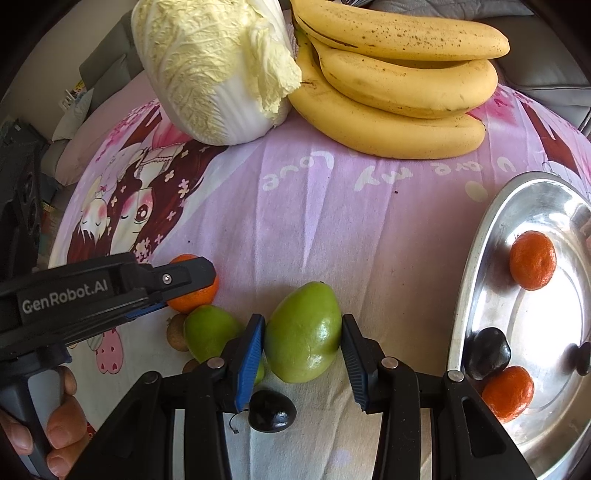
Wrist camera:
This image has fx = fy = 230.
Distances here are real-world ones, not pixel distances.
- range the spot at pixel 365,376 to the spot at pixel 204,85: 16.9 cm
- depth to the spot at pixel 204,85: 9.7 cm
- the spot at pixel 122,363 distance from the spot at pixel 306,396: 17.5 cm
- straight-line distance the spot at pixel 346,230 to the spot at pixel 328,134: 7.3 cm
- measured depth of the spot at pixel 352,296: 12.3 cm
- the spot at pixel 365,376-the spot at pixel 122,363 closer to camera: the spot at pixel 365,376
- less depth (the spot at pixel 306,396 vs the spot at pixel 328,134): the spot at pixel 306,396
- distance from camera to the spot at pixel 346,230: 13.5 cm
